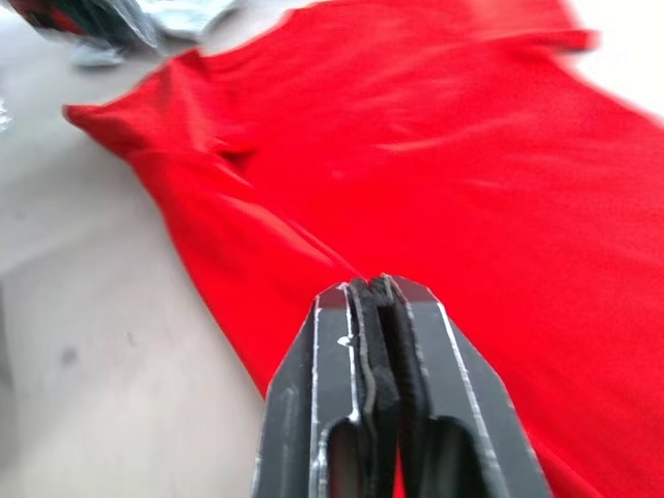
Measured from the camera, the spot at pixel column 234, row 346 is 176 millimeters away.
Measured from the camera, the spot at pixel column 188, row 238 is 213 millimeters away.
Measured from the camera, the spot at pixel column 51, row 327 is 205 millimeters away.
Measured from the camera, the spot at pixel column 114, row 286 is 212 millimeters away.
Measured from the camera, the spot at pixel column 645, row 105 is 213 millimeters away.
Measured from the camera, the spot at pixel column 532, row 33 is 260 millimeters away.
The camera's distance to the spot at pixel column 228, row 99 comes out to 286 millimeters.
The distance of the spot at pixel column 645, row 105 from the spot at pixel column 114, row 286 is about 298 millimeters.
